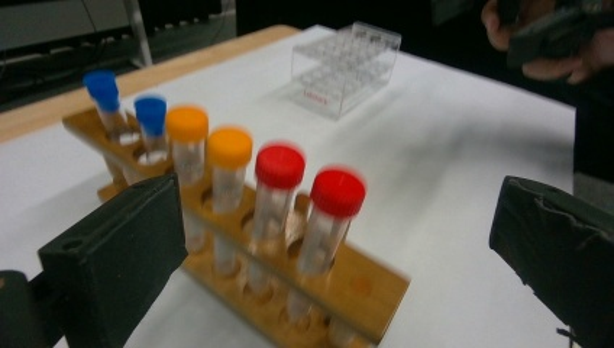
Would an on-camera flash light the red cap near (338, 190) less strongly than the blue cap near (149, 105)?
[a] no
[b] yes
[a] no
Which direction, left or right from the camera's perspective, does the red cap near (338, 190) travel if someone pushes it directly away from the blue cap near (149, 105)?
[a] left
[b] right
[b] right
For a person facing the camera, which one is on their left, the blue cap near (149, 105) or the red cap near (338, 190)?
[a] the red cap
[b] the blue cap
[a] the red cap
